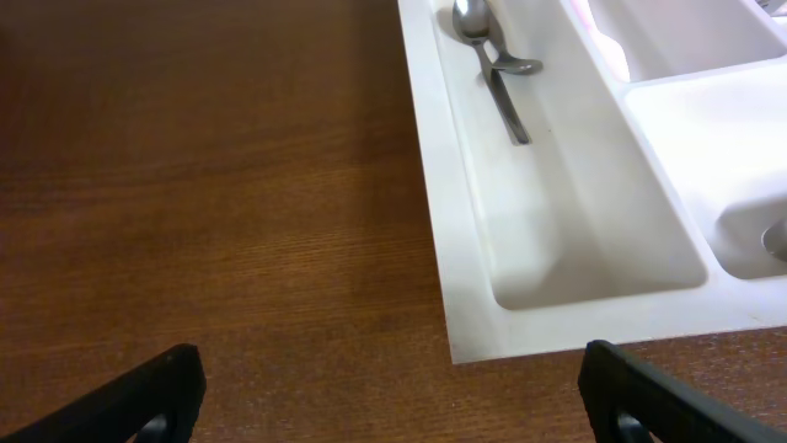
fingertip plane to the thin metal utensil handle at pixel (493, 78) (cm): 20.9
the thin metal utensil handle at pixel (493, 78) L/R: right
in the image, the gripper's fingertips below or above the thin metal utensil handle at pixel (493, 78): below
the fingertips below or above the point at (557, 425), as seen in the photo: above
